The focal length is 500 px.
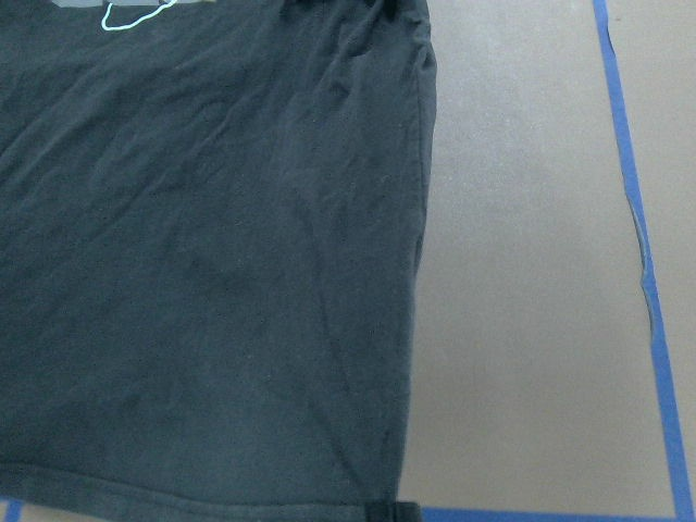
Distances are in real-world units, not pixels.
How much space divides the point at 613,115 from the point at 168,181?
32.5 centimetres

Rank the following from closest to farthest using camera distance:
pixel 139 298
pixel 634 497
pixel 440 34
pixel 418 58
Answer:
pixel 634 497 → pixel 139 298 → pixel 418 58 → pixel 440 34

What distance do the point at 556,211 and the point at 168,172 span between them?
0.899 ft

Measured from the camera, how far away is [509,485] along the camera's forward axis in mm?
286

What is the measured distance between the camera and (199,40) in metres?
0.40

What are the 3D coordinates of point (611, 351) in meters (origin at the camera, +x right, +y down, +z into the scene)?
(0.160, 0.056, 0.306)

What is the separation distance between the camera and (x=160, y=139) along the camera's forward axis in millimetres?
375

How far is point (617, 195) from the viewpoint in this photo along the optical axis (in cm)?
34.1

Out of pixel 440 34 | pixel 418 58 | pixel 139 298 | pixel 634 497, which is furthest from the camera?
pixel 440 34

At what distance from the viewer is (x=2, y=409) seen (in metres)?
0.30

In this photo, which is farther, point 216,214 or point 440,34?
point 440,34

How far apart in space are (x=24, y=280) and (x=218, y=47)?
0.22m

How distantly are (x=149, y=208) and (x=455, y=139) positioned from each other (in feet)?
0.73

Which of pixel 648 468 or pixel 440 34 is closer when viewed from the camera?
pixel 648 468

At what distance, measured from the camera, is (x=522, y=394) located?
302mm

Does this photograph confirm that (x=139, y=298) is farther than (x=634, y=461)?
Yes

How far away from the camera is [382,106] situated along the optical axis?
1.155 ft

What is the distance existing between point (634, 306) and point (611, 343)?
0.096 ft

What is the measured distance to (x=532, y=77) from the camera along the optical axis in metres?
0.38

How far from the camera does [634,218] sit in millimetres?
334

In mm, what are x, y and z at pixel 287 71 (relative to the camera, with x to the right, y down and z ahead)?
(-47, -143, 383)

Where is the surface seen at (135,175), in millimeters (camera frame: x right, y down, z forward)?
(-156, -61, 366)

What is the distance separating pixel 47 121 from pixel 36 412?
22.0 cm
